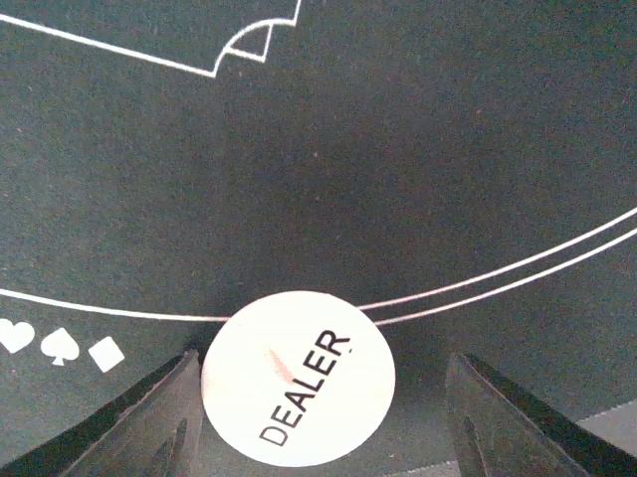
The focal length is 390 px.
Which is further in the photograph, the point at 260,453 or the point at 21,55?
the point at 260,453

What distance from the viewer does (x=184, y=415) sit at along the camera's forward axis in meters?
0.084

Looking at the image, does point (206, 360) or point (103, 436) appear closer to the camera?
point (103, 436)

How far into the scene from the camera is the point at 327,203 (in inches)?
3.47

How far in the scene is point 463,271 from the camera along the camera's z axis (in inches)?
3.71

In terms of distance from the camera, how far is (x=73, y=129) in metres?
0.081

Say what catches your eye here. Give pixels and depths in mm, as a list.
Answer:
- white round disc marked DEALER [297, 378]: 96 mm

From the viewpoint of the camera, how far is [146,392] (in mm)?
71

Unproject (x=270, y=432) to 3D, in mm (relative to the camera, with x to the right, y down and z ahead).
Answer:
(-11, 50, 100)

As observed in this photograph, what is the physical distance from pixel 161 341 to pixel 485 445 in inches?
2.94

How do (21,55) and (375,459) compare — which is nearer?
(21,55)

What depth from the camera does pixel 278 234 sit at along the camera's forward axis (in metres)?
0.089

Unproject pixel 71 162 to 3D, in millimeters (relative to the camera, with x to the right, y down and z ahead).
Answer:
(-52, -17, 82)

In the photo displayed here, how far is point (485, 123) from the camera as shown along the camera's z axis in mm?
86

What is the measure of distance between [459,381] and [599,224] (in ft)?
0.170

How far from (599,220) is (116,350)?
0.397ft

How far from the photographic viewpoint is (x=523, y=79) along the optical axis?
0.085 metres

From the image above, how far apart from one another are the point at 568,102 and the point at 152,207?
9.6cm
